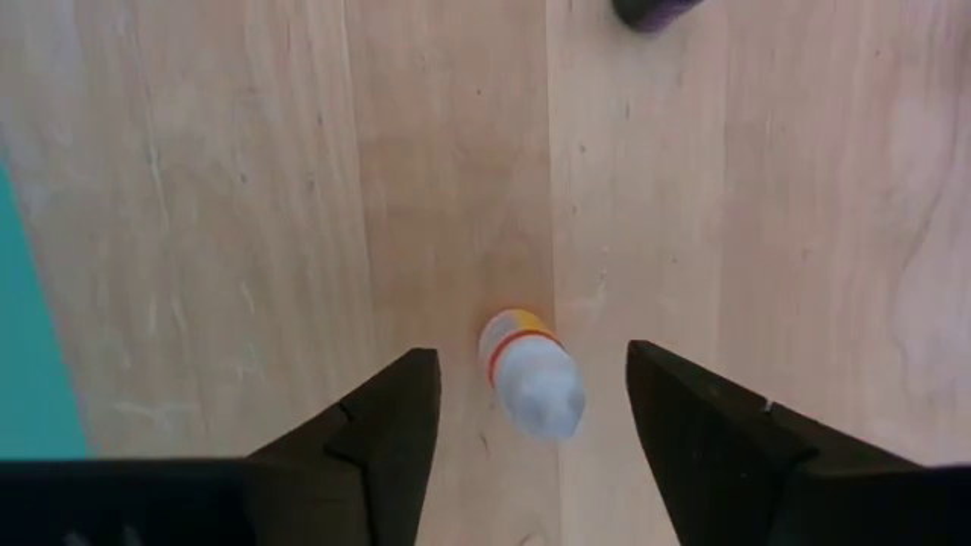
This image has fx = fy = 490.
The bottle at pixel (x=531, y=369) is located 0.2in from the end effector's fingertips.
